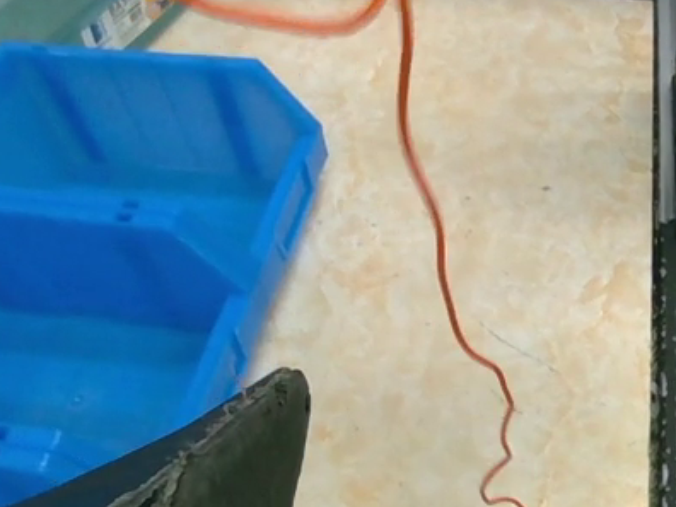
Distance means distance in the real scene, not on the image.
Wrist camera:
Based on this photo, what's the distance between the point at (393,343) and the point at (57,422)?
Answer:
The distance is about 223 millimeters.
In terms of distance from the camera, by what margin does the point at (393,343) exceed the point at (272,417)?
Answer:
About 386 millimeters.
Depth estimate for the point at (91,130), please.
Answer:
The depth is 644 millimeters.
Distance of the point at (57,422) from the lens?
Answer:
519 millimeters from the camera.
